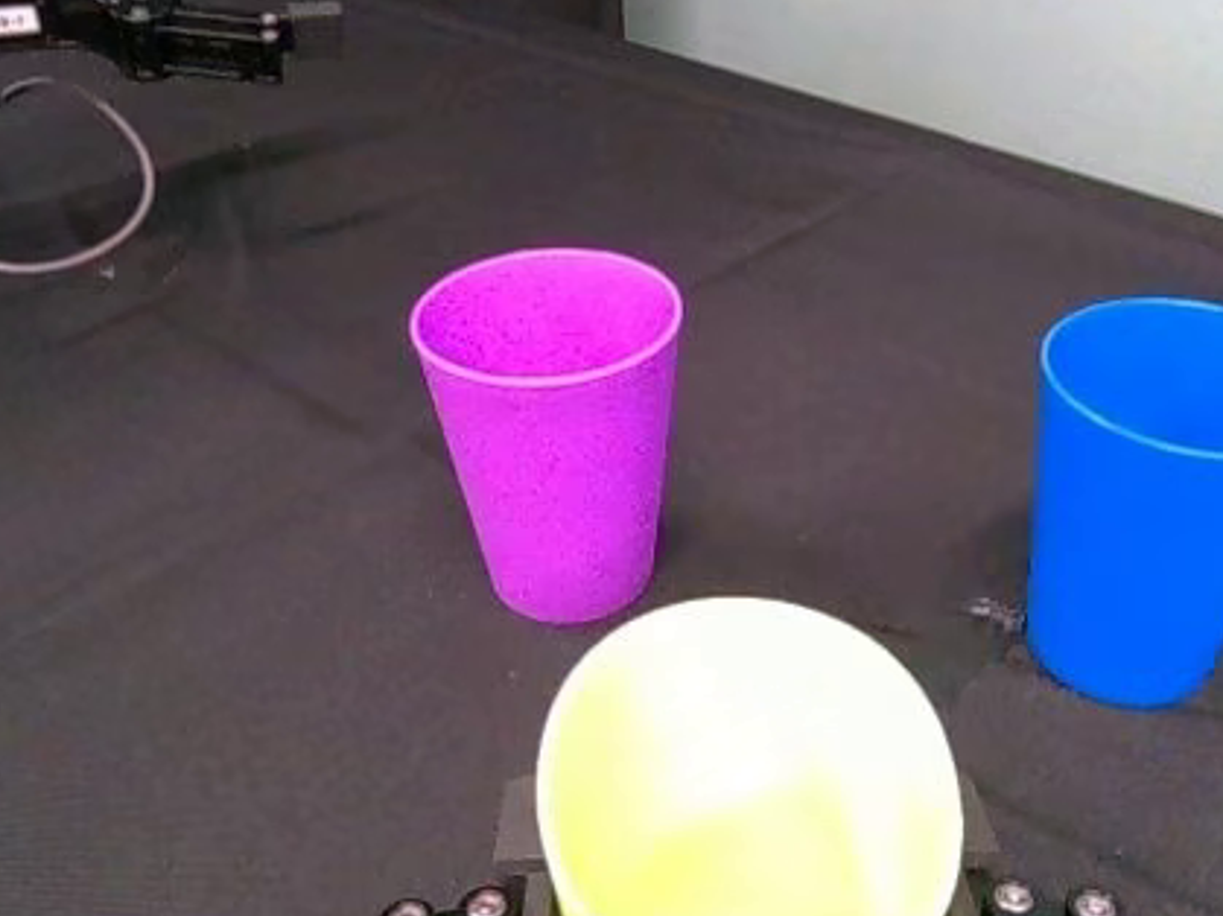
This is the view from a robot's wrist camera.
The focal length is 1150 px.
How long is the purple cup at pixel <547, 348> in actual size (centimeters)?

9.3 centimeters

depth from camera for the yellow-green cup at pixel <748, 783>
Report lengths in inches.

7.0 inches

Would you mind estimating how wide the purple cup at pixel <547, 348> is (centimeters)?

5.4 centimeters

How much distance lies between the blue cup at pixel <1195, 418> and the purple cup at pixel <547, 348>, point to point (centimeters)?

16.2 centimeters

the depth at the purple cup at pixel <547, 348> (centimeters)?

30.3 centimeters

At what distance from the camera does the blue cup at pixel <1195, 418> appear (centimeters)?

27.7 centimeters

